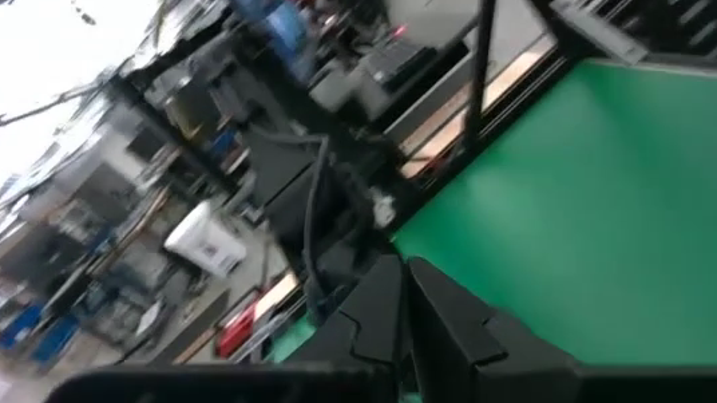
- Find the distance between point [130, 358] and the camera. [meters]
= 4.275
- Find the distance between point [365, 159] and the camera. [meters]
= 0.671
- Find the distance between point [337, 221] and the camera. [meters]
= 0.338
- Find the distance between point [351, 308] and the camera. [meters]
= 0.075
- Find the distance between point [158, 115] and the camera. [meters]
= 1.057
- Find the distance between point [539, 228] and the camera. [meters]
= 0.501
